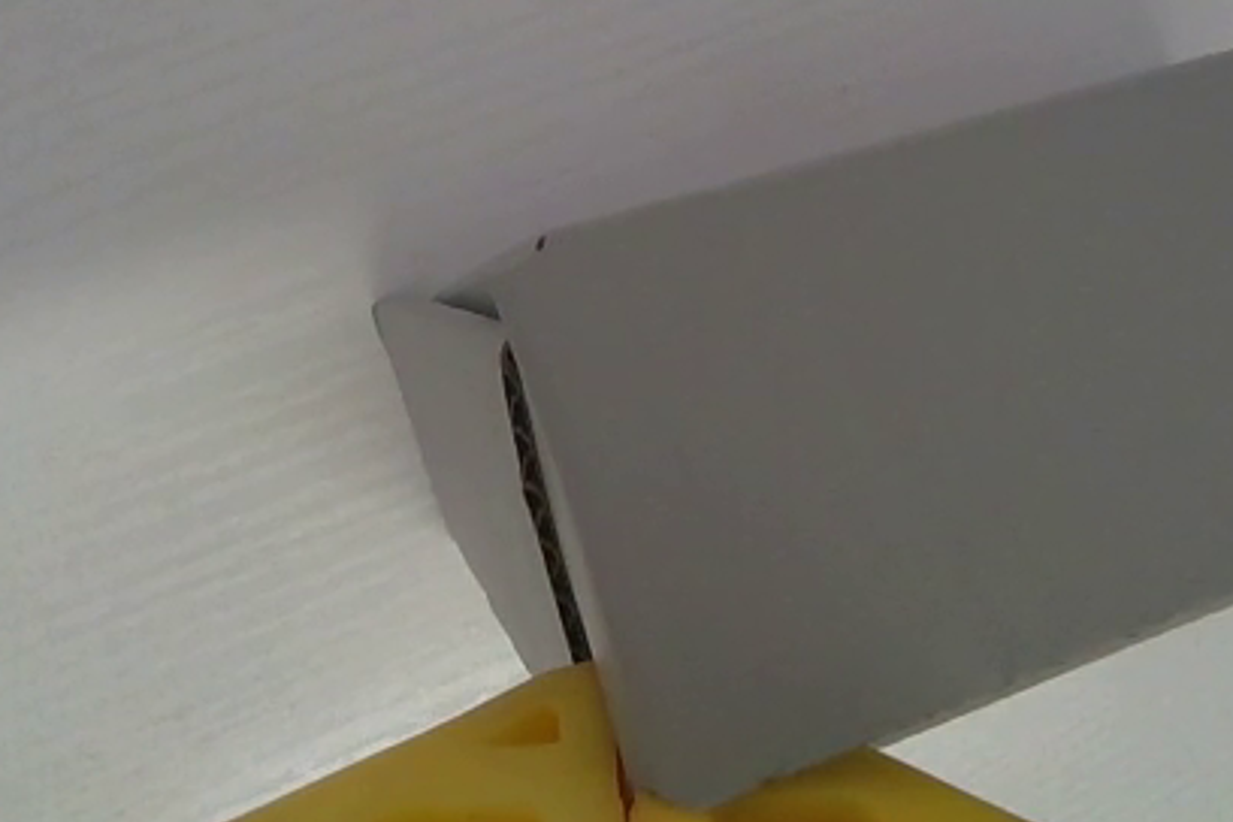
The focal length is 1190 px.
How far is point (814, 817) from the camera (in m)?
0.070
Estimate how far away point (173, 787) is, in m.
0.179
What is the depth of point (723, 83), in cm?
19.5
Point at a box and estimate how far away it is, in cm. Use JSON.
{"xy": [902, 427], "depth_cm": 8.2}
